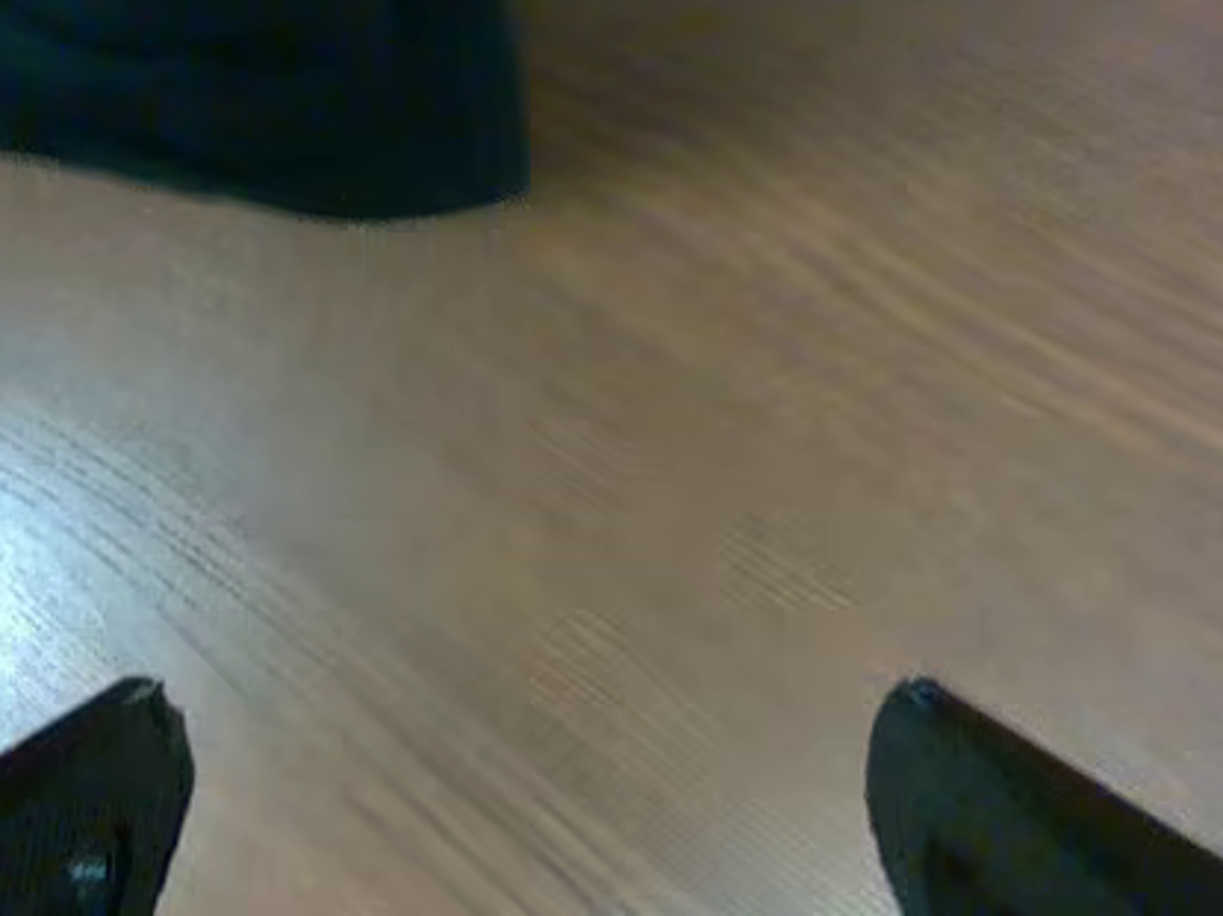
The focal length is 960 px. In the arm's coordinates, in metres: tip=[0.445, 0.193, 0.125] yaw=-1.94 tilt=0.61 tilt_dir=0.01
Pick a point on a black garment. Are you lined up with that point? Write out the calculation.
Black garment: at (207, 22)
Going straight down, the gripper lands at: (666, 607)
Offset right in the image ≈ -0.115 m
Offset up in the image ≈ 0.148 m
Image right, in the arm's axes = (cos(yaw), sin(yaw)) = (cos(-1.94), sin(-1.94)) = (-0.361, -0.933)
Image up, in the arm's axes = (-sin(yaw), cos(yaw)) = (0.933, -0.361)
Move = offset right · image right + offset up · image up = -0.115 · (-0.361, -0.933) + 0.148 · (0.933, -0.361) = (0.180, 0.054) m
New position = tip + move = (0.445, 0.193) + (0.180, 0.054) = (0.625, 0.247) m
Length of the move = √(0.180² + 0.054²) = 0.188 m
Lined up (within 0.02 m)? 0.188 ≥ 0.02, so no
